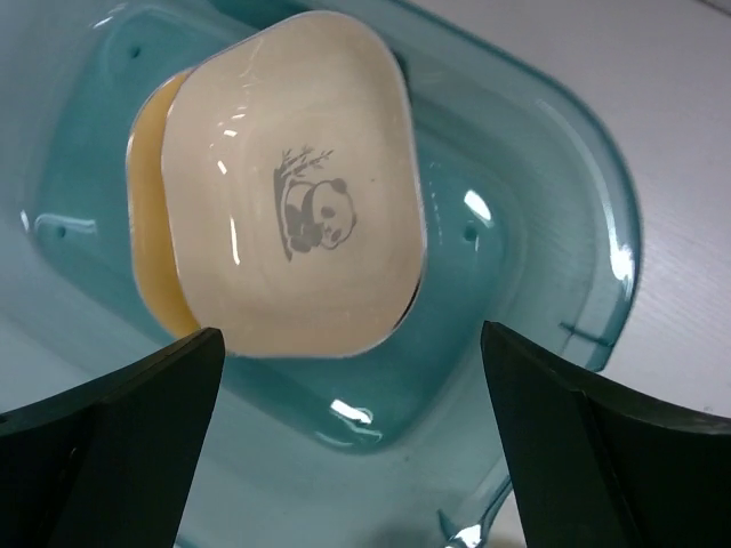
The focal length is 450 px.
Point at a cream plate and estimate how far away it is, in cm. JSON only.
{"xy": [290, 174], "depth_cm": 22.5}
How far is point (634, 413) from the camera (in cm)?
7.3
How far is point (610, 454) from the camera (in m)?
0.071
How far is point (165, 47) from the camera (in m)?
0.276
